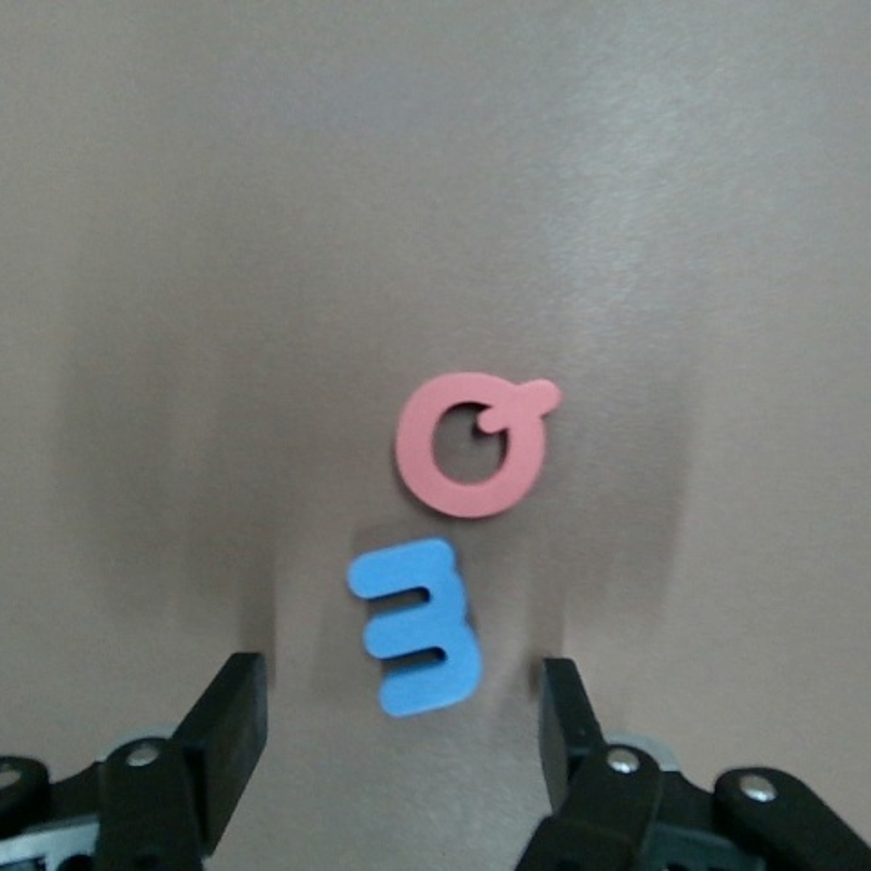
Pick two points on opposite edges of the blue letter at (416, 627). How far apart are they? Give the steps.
Actual size ≈ 3.8 cm
Endpoints: (396, 544), (437, 708)
Size in the image = √((437 − 396)² + (708 − 544)²) = 169 px
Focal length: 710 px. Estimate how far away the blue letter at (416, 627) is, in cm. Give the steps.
Depth = focal length × actual size ÷ size in the image = 710 × 3.8 ÷ 169 = 16.0 cm
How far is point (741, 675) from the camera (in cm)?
16.4
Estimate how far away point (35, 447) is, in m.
0.164
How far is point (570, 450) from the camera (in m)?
0.163
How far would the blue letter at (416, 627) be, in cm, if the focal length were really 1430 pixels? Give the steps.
Depth = focal length × actual size ÷ size in the image = 1430 × 3.8 ÷ 169 = 32.2 cm
